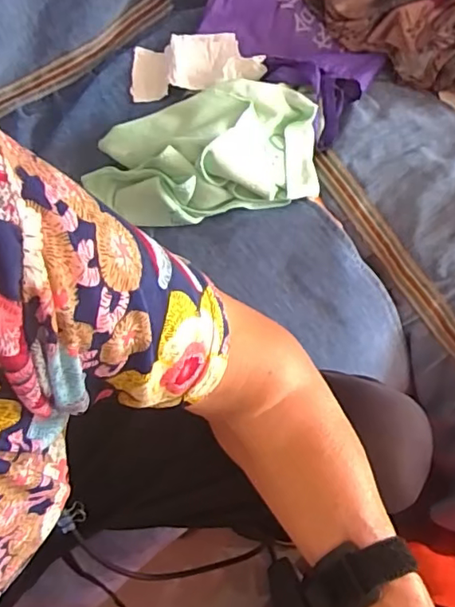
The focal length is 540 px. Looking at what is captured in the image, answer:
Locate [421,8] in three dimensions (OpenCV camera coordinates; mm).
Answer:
(208, -314, 593)

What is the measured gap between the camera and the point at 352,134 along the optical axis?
0.618 m

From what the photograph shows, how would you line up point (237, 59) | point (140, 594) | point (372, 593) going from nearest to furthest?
point (372, 593) < point (237, 59) < point (140, 594)

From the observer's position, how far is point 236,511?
0.422m

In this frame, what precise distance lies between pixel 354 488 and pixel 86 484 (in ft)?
0.726

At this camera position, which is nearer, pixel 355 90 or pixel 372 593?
pixel 372 593

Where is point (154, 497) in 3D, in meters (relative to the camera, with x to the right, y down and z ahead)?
(-0.060, 0.158, 0.432)

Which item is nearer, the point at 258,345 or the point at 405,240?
the point at 258,345

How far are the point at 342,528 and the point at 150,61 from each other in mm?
558

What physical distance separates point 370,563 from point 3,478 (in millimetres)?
206

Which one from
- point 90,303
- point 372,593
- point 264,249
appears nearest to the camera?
point 90,303

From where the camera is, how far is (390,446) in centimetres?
38.3

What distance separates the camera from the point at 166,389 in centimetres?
30.6

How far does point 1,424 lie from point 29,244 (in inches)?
4.01

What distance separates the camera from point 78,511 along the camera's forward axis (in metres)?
0.435

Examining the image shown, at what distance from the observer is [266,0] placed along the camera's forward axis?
0.640 meters

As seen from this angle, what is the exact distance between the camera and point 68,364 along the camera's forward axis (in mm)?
228

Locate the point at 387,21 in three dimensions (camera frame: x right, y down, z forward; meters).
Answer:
(0.177, -0.311, 0.614)

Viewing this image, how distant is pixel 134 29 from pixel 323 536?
0.626m

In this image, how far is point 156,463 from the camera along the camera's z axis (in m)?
0.425

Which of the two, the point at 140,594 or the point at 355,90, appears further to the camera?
the point at 140,594

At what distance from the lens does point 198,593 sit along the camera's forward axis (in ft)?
5.161

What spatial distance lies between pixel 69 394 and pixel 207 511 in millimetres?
233
